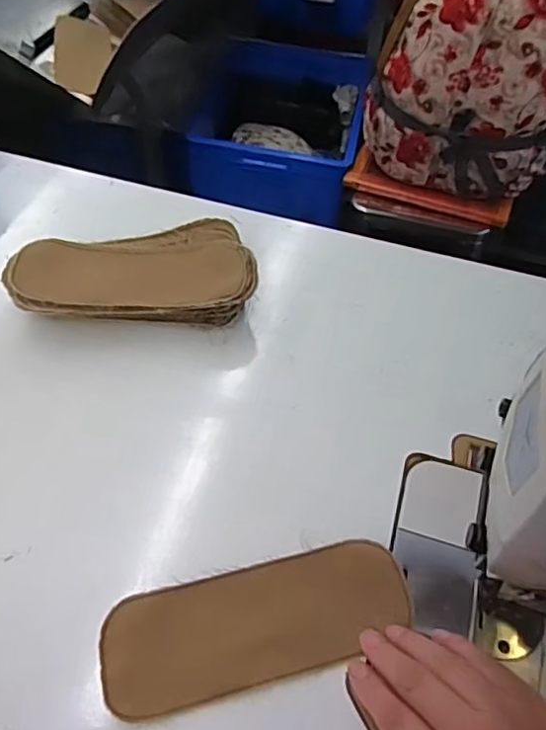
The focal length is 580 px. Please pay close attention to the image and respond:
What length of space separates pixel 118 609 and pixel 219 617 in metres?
0.06

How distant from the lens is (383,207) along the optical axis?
1.15 meters

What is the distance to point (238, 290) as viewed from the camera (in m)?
0.48

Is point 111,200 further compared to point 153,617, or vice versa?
point 111,200

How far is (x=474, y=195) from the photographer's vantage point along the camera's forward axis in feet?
3.53

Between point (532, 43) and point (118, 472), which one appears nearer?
point (118, 472)

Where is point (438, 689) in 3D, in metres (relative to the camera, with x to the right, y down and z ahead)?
(0.086, 0.169, 0.302)

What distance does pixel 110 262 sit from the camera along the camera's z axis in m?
0.50

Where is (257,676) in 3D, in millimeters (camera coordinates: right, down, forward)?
(-10, 188, 351)

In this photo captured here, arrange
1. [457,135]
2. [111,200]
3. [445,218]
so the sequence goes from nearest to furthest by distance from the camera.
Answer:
[111,200]
[457,135]
[445,218]

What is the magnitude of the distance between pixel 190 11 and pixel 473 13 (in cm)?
105.4

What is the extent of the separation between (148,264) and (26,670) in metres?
0.31

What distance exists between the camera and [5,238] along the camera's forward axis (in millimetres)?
574

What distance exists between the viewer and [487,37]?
900 millimetres

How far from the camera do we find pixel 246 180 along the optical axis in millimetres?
1216

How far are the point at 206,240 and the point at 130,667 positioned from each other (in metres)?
0.34

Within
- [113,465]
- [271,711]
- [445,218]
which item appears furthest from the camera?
[445,218]

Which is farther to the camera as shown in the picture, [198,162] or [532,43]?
[198,162]

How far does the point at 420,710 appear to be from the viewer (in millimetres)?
302

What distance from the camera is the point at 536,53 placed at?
0.89 meters

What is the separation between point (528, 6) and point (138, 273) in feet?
2.54

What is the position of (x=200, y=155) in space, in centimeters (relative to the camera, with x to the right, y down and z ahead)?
(-15.1, -43.8, 120.8)

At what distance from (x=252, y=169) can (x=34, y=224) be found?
0.70 meters
